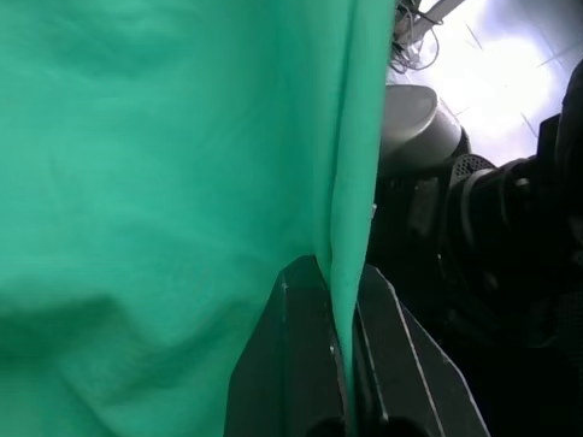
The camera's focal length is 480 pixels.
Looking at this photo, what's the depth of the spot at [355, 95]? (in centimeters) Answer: 7.5 centimeters
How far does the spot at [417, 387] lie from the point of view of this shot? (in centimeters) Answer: 6.3 centimeters
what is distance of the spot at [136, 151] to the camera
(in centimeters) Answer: 11.1 centimeters
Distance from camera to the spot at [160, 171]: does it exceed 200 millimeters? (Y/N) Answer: N
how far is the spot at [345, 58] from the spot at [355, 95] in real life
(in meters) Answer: 0.009 meters
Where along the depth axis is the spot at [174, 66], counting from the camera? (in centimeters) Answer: 12.3 centimeters
